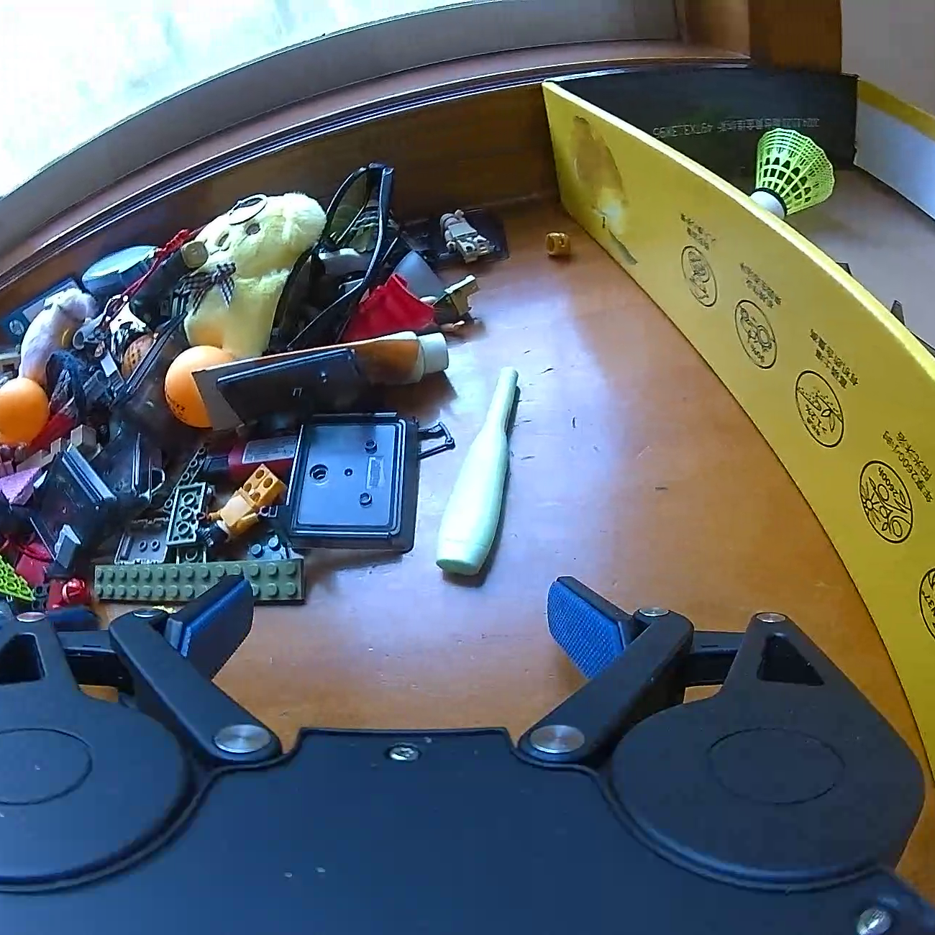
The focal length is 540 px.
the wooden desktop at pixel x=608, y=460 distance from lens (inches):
8.0
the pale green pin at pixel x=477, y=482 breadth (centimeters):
1.9
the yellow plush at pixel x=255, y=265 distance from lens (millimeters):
247
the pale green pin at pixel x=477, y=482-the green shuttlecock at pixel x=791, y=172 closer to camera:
pale green pin
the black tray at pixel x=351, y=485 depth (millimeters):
213
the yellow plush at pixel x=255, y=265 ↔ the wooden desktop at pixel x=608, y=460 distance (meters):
0.187
